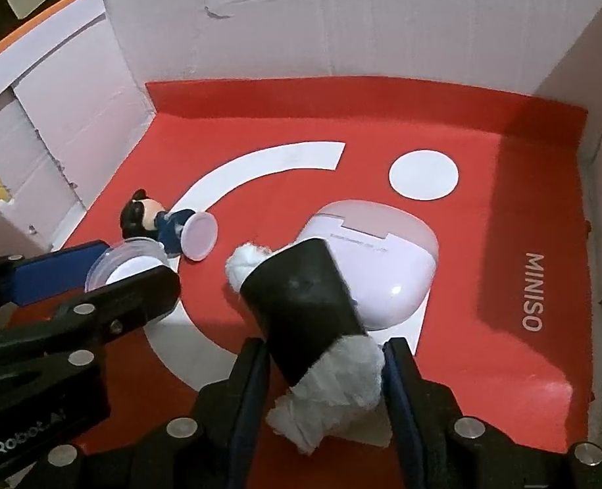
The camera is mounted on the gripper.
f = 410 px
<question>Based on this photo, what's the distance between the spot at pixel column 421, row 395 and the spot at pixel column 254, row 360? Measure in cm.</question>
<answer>about 4.4 cm</answer>
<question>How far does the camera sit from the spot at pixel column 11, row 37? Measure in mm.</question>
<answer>about 146 mm</answer>
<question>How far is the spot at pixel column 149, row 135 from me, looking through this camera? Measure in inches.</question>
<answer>about 9.8 in</answer>
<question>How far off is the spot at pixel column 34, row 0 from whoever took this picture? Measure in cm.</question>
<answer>about 86.7 cm</answer>
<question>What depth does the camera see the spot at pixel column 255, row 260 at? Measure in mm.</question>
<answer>about 130 mm</answer>
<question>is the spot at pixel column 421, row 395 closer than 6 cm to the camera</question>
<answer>no</answer>
